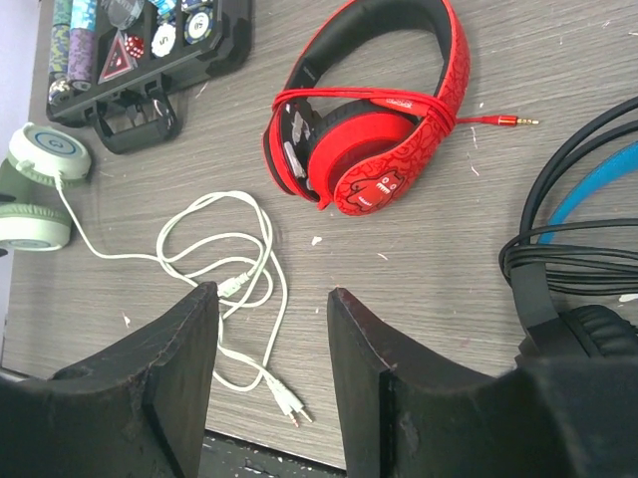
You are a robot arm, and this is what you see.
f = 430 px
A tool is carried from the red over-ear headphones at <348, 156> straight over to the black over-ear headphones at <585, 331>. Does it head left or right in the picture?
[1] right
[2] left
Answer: [1] right
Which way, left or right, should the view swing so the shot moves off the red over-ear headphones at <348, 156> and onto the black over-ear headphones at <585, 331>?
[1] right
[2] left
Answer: [1] right
